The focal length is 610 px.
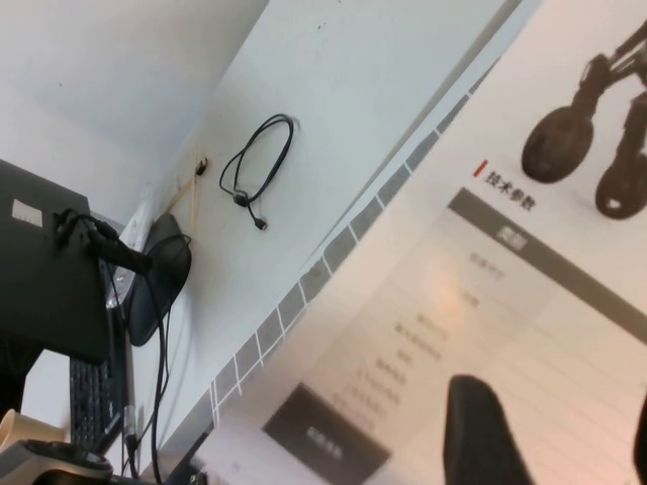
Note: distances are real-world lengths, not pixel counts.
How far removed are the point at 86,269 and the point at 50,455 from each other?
42.2cm

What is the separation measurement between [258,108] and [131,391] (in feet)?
1.476

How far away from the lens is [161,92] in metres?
1.247

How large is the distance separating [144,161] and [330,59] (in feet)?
2.325

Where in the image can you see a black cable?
(258, 167)

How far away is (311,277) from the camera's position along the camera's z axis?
620 mm

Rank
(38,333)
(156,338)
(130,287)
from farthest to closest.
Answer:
(130,287) → (156,338) → (38,333)

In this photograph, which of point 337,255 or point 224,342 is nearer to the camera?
point 337,255

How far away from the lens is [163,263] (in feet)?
3.118

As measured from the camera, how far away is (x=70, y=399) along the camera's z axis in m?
1.023

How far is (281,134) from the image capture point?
0.820m

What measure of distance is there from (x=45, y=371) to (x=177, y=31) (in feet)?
2.355

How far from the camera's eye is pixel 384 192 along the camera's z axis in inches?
22.84

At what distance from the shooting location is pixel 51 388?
1.174m

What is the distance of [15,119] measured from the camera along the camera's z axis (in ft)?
4.046

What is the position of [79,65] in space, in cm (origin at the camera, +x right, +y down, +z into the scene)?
(-45.9, -36.2, 117.3)

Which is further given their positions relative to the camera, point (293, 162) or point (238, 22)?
point (238, 22)

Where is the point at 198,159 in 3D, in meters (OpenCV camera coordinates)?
(-0.211, -0.166, 1.056)
